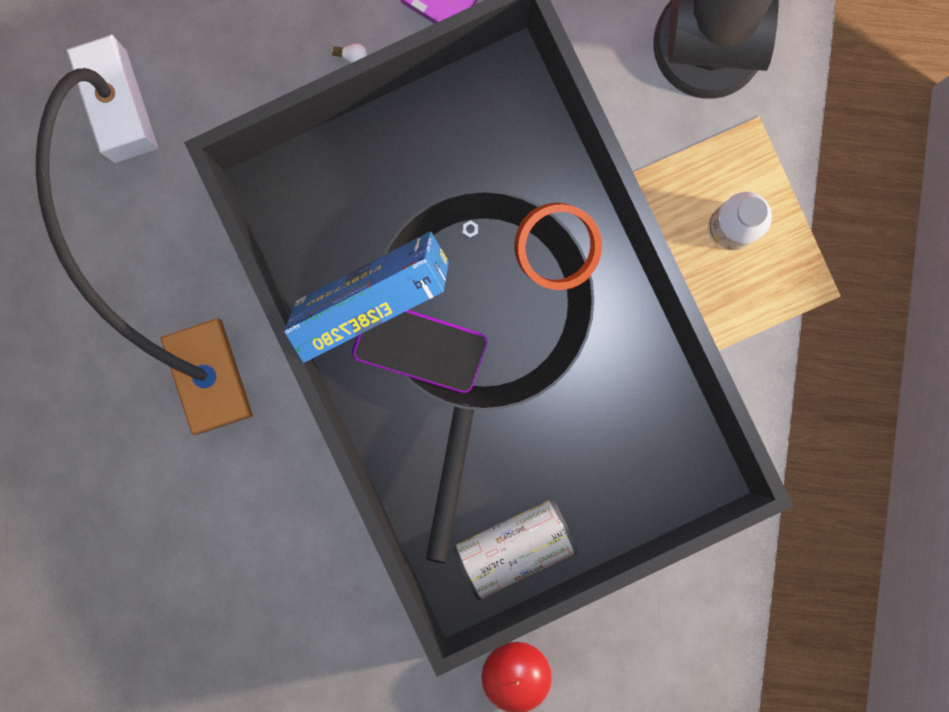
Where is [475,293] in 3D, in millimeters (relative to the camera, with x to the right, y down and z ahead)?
(2, -69, 1993)

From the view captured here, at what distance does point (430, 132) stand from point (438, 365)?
10.42 inches

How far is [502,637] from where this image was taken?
5.965 ft

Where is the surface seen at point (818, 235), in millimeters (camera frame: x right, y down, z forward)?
(534, -186, 2791)

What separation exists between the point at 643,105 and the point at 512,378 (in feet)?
1.109

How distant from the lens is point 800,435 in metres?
2.781

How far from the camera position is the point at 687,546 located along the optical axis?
182.1 centimetres

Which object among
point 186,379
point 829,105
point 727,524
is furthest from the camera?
point 829,105

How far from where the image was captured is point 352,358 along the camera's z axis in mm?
1995

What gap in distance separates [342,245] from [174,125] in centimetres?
23.0

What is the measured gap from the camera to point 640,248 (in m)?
1.937

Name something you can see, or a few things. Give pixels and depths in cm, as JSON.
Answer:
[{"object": "box", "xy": [367, 297], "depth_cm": 179.8}, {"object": "bottle", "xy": [740, 221], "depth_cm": 185.6}]

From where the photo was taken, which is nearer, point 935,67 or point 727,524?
point 727,524

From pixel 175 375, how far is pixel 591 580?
502 mm

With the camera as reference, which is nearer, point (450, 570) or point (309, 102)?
point (309, 102)

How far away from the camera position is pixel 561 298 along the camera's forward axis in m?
1.993

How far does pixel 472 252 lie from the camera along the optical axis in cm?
199.5

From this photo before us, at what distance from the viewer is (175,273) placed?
2.001m
